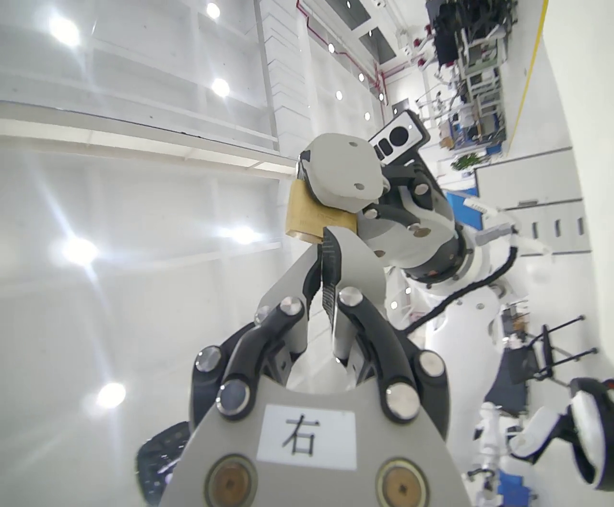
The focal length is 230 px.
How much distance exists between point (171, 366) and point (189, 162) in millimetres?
2704

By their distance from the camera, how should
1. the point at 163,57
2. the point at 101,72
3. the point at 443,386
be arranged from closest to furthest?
the point at 443,386 < the point at 101,72 < the point at 163,57

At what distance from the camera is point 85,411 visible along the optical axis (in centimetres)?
208.3

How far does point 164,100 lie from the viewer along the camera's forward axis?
3059 mm

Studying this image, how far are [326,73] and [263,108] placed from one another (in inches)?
82.27

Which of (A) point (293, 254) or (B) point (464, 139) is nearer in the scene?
(A) point (293, 254)

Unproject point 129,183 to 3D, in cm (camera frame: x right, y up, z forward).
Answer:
(-218.5, 72.6, 266.0)

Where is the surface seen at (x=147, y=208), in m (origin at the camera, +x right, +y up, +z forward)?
(-2.028, 0.437, 2.773)

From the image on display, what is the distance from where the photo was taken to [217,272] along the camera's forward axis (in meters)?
3.258

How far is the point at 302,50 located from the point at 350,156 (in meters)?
5.769

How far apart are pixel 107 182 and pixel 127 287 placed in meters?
1.229

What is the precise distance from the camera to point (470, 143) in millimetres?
5130

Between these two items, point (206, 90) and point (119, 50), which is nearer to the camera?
point (119, 50)

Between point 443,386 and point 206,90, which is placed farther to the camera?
point 206,90

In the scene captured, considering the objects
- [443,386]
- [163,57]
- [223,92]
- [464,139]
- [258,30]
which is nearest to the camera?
[443,386]

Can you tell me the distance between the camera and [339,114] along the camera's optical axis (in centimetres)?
524.9

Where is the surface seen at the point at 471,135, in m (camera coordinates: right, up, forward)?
(3.686, 2.441, 5.060)

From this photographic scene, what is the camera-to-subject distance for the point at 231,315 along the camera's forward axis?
3346 mm

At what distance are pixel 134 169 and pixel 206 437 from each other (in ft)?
11.616

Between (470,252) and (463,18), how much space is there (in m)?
5.035

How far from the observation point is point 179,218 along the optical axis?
119.43 inches

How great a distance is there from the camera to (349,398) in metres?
0.058

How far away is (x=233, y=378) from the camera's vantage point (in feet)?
0.206
